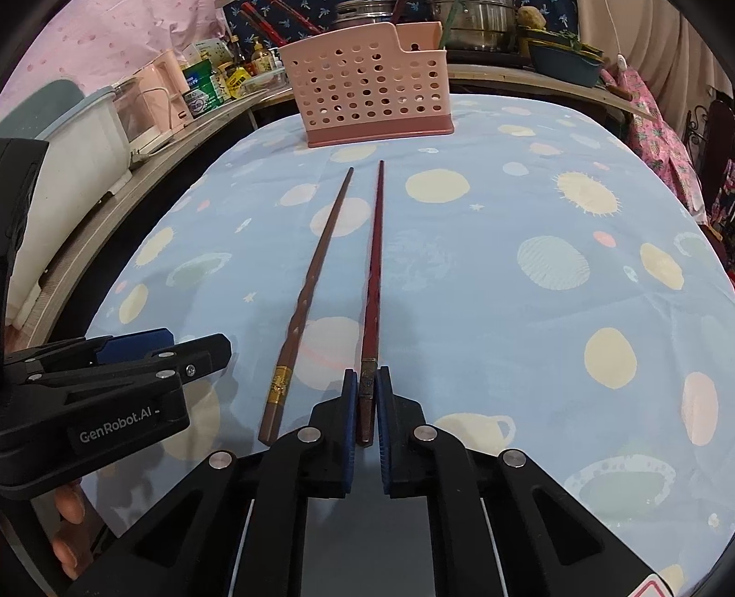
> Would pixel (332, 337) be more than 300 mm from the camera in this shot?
no
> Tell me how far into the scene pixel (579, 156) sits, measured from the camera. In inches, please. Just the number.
8.9
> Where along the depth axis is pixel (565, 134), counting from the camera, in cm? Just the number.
26.6
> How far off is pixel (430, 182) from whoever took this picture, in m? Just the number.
0.223
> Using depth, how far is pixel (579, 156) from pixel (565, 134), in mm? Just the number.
74
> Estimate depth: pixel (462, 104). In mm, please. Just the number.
370
